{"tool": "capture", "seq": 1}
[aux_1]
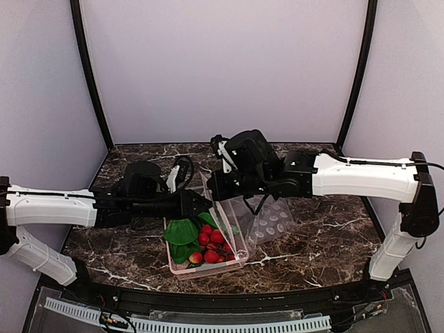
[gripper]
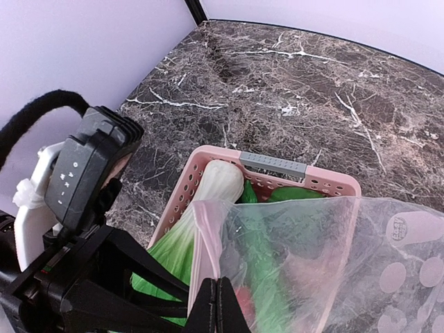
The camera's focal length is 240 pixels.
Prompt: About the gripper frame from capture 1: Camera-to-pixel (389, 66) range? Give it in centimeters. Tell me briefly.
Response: Looks like 35.6cm.

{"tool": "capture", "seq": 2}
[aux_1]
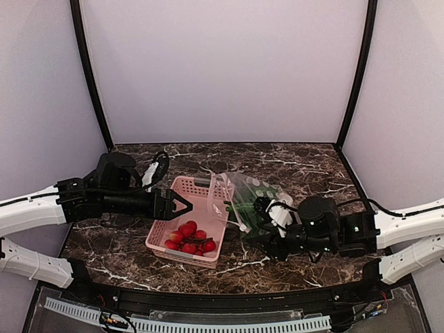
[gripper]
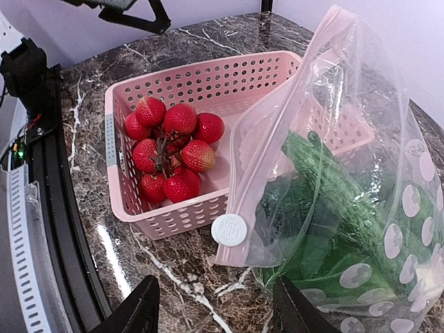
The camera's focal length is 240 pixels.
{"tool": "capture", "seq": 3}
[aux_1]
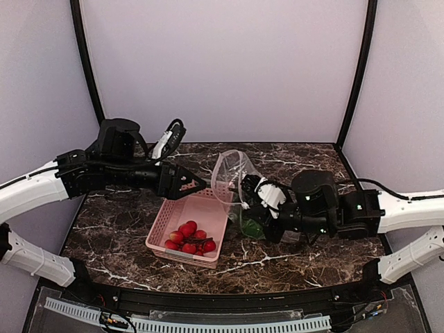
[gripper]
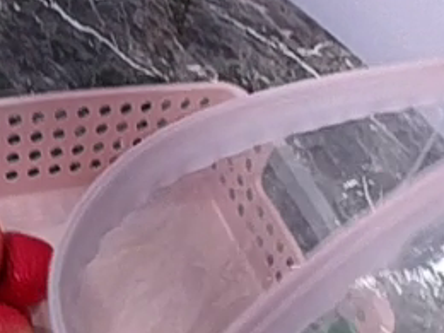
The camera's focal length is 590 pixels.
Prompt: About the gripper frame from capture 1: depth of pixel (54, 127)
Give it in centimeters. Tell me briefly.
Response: Estimated at 49.2cm.

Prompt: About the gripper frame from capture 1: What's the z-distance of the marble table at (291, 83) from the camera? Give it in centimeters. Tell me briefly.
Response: The depth is 41.3cm.

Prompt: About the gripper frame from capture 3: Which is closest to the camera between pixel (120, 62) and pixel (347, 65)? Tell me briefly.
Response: Pixel (120, 62), it seems.

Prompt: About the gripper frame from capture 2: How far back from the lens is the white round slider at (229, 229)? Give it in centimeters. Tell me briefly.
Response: I'd estimate 11.3cm.

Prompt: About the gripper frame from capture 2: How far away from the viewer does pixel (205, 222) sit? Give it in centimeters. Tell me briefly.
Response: 25.2cm from the camera.

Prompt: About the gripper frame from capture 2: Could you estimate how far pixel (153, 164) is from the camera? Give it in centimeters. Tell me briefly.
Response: The depth is 24.7cm.

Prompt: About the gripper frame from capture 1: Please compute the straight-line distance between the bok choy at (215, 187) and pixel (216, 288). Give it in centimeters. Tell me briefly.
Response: About 18.4cm.

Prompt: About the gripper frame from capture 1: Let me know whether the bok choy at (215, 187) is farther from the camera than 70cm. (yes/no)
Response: No

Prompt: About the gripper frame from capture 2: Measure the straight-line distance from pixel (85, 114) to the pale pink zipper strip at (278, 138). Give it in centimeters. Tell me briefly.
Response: Approximately 38.9cm.

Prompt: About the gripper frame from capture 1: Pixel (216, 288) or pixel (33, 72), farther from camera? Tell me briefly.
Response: That's pixel (33, 72).

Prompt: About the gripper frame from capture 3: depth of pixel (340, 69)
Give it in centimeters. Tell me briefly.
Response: Around 66.5cm.

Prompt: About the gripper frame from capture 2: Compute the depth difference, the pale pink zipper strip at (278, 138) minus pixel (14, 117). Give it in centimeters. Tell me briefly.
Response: That's about -27.3cm.

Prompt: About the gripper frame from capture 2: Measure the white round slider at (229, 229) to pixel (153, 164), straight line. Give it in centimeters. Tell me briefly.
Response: 15.6cm or so.

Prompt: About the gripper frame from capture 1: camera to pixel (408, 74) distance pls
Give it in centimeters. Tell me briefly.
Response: 33.3cm or so.

